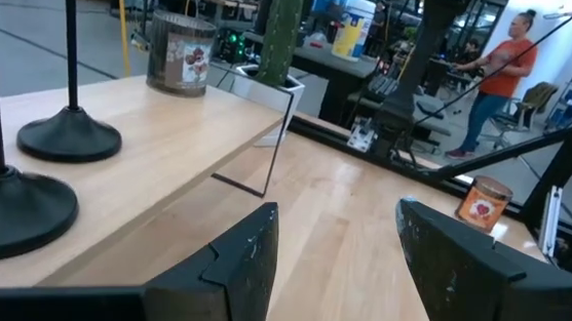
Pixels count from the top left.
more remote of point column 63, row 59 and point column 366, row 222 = Point column 63, row 59
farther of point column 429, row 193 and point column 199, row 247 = Point column 429, row 193
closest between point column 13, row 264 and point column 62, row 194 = Point column 13, row 264
